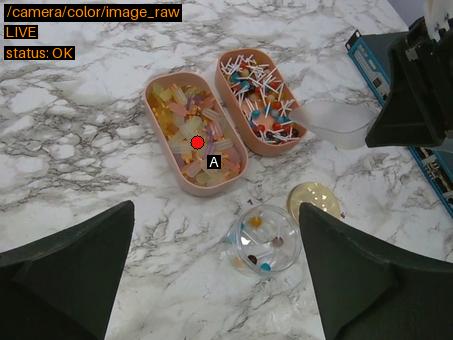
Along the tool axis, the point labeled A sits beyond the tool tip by 209 mm.
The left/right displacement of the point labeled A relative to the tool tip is 37 mm left.
